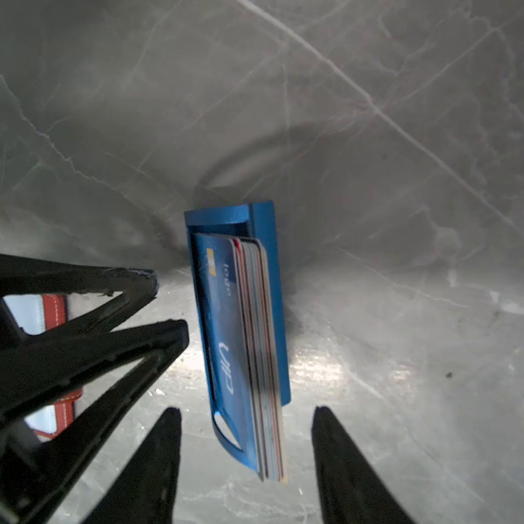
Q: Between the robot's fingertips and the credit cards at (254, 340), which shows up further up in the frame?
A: The credit cards at (254, 340)
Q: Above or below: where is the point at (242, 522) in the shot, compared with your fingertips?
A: Below
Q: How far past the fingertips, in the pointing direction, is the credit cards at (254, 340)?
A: Approx. 0.022 m
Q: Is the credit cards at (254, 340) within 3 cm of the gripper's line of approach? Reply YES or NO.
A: YES
